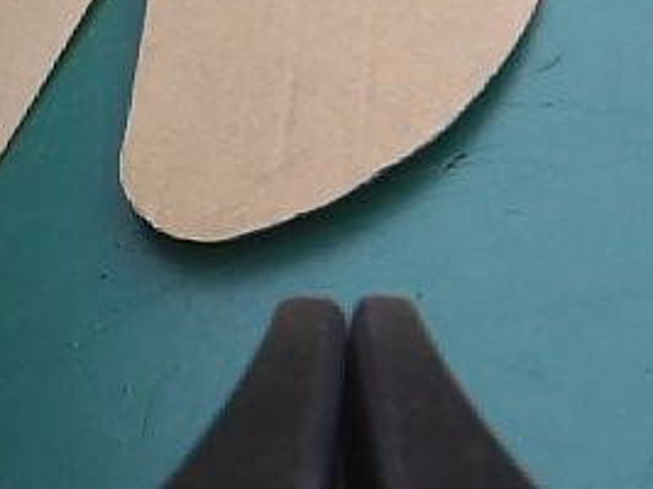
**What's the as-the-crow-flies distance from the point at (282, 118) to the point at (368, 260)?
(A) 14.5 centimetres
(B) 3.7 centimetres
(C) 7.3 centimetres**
B

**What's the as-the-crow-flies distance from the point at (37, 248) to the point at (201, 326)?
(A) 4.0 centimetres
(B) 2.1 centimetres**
A

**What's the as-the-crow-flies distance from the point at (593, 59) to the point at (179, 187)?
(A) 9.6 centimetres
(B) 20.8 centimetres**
A

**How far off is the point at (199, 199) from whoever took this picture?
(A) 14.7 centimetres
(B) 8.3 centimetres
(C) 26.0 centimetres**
C

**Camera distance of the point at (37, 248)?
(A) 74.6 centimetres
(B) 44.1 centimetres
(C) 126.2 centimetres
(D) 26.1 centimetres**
D

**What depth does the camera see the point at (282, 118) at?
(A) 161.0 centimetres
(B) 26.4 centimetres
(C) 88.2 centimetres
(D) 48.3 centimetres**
B

